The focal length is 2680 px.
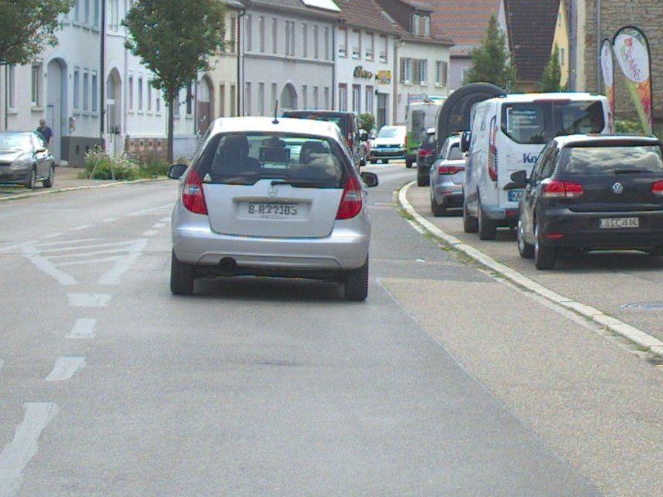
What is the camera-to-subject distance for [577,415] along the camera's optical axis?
14220 millimetres

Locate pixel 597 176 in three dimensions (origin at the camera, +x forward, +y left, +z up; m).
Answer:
(29.00, -2.88, 0.77)

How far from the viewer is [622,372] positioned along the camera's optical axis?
55.9ft

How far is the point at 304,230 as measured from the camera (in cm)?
2280

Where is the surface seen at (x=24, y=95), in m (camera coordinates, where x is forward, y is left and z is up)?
(75.81, 8.69, 4.31)

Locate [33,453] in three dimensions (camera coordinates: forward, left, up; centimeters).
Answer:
(1208, 134, -92)

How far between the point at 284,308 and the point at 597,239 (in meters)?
8.40

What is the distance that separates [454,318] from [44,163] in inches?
1742

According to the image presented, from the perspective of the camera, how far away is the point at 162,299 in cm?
2227

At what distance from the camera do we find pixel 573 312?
21.9 metres

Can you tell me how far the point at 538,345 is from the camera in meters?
18.7

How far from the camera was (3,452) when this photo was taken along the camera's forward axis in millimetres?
12117

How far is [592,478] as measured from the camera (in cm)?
1169

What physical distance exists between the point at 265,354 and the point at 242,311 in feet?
11.4

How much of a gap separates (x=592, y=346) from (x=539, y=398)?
12.4 feet

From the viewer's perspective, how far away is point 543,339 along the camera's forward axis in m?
19.3
